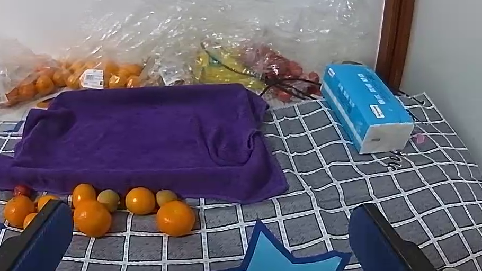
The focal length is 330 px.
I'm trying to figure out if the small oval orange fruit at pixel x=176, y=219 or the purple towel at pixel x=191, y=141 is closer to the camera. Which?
small oval orange fruit

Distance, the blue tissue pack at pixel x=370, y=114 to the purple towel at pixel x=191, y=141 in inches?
10

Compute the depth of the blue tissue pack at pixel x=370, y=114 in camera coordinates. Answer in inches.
16

